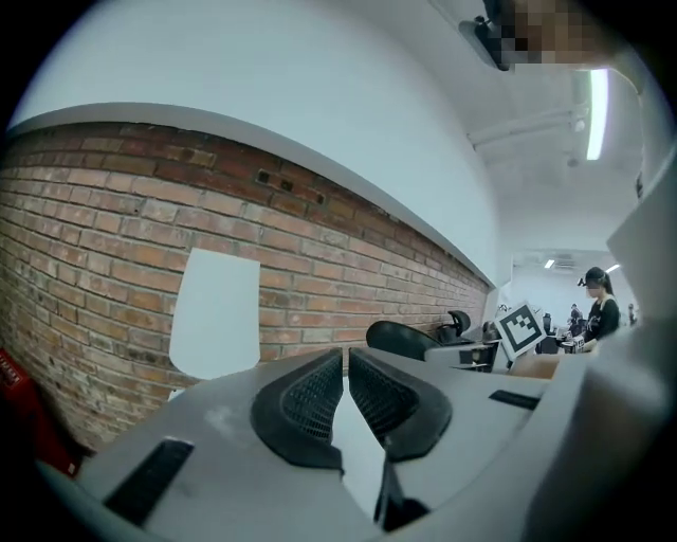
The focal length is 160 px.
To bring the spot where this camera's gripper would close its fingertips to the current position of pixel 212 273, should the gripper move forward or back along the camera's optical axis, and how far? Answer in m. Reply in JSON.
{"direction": "forward", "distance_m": 0.075}

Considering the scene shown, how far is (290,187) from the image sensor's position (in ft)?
1.50

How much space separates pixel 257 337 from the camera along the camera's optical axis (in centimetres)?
24.6

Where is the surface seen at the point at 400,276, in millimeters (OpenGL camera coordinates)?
(288, -29, -760)

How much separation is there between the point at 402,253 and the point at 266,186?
2.122 ft

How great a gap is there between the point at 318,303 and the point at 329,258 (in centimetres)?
15.7

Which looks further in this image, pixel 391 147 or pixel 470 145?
pixel 470 145

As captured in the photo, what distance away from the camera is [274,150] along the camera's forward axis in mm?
362

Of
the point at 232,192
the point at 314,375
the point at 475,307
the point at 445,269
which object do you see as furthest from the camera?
the point at 475,307

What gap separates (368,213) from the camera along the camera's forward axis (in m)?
0.63

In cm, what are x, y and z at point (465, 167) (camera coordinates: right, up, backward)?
(102.5, 85.4, -98.9)

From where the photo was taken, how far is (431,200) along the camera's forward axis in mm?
645

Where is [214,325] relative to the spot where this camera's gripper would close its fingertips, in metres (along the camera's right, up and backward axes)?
(-0.182, -0.021, -0.068)

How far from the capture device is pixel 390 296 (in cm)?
73.3

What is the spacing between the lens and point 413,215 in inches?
23.45

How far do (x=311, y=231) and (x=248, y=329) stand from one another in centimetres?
36.6

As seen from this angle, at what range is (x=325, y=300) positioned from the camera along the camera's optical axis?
55.0 cm

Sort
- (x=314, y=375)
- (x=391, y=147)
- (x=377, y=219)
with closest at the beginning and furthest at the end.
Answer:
(x=314, y=375)
(x=391, y=147)
(x=377, y=219)

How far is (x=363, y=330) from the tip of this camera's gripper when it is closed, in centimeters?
58.4

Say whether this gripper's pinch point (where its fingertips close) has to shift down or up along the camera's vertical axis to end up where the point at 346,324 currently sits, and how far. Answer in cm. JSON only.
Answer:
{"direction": "down", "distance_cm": 15.5}

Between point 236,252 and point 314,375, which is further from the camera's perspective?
point 236,252

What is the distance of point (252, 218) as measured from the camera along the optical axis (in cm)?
41.0

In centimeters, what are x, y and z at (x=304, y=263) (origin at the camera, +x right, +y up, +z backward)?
(-12.0, 2.5, -50.2)

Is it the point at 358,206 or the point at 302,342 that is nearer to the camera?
the point at 302,342

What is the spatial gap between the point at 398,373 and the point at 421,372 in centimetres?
1.3

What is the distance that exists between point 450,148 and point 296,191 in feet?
3.67

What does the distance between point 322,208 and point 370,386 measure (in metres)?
0.53
